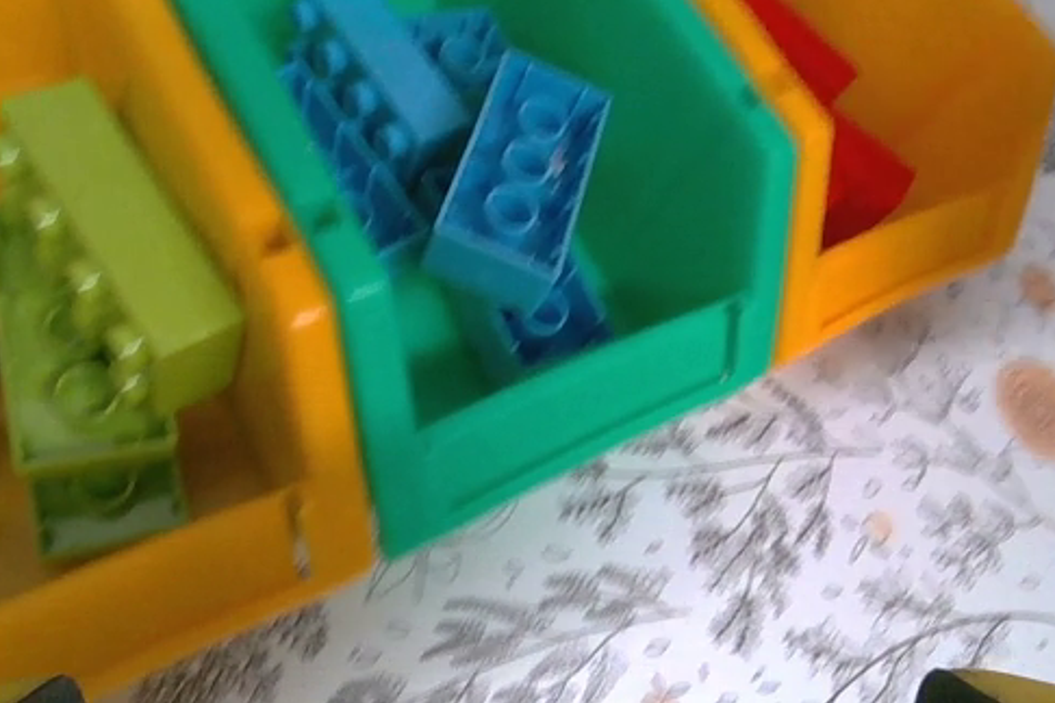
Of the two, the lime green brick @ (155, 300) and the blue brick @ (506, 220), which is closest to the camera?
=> The lime green brick
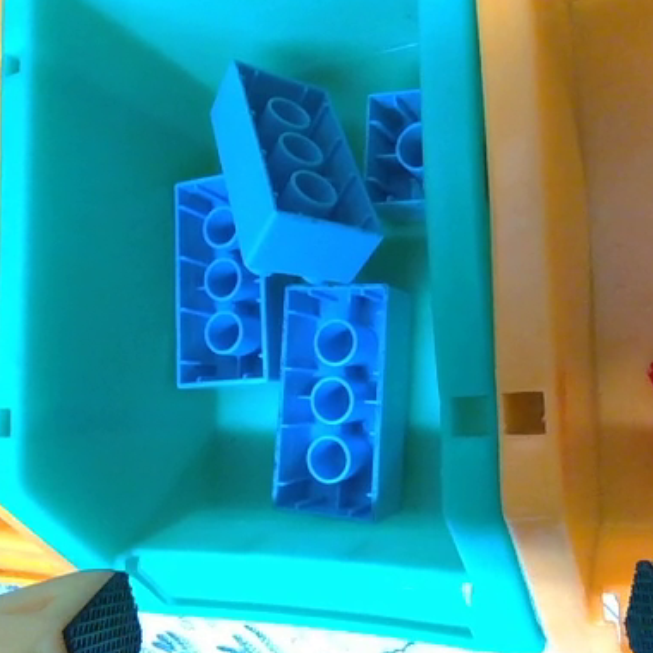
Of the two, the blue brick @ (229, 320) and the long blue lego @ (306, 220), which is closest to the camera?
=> The long blue lego
